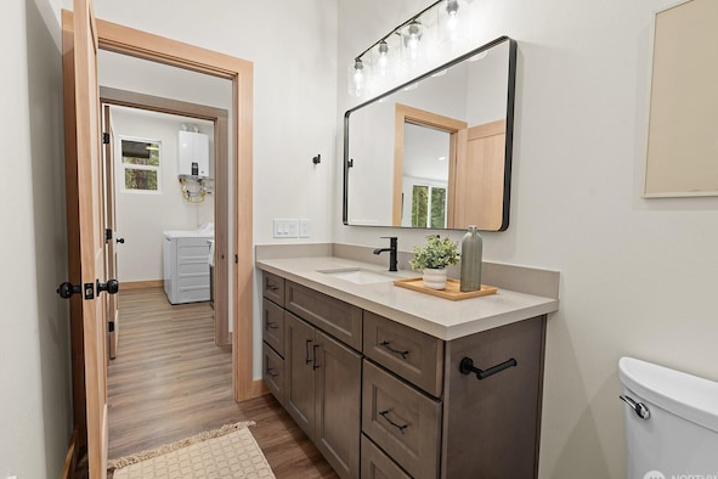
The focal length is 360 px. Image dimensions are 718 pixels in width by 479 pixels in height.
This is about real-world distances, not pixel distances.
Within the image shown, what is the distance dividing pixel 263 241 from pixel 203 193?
3.89 metres

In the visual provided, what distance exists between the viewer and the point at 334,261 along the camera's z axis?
2.30 metres

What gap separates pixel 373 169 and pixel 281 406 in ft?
5.18

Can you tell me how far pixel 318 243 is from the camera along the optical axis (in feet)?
8.37

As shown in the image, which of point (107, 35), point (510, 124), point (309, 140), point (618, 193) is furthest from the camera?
point (309, 140)

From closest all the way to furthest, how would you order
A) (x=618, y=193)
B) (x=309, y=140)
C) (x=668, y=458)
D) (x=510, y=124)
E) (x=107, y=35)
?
(x=668, y=458) < (x=618, y=193) < (x=510, y=124) < (x=107, y=35) < (x=309, y=140)

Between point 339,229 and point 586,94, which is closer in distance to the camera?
point 586,94

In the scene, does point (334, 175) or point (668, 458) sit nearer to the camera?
point (668, 458)

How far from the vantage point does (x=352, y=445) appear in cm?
137

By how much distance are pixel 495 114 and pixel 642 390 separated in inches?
42.3

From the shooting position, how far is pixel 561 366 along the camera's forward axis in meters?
1.26

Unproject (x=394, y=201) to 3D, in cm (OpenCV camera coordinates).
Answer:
(21, -22, 206)

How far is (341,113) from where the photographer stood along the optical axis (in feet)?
8.17

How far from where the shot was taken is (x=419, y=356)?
1049 mm

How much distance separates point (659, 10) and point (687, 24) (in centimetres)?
9

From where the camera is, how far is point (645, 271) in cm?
104

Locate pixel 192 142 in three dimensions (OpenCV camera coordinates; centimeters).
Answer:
(-241, -140, 519)

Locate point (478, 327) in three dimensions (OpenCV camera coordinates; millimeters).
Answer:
(344, 254, 1017)

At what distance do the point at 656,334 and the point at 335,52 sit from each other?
7.96 ft

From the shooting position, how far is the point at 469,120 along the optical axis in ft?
5.14

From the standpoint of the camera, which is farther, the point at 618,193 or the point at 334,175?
the point at 334,175

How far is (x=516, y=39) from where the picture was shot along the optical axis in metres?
1.39

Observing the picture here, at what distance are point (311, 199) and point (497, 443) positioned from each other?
1.82 metres
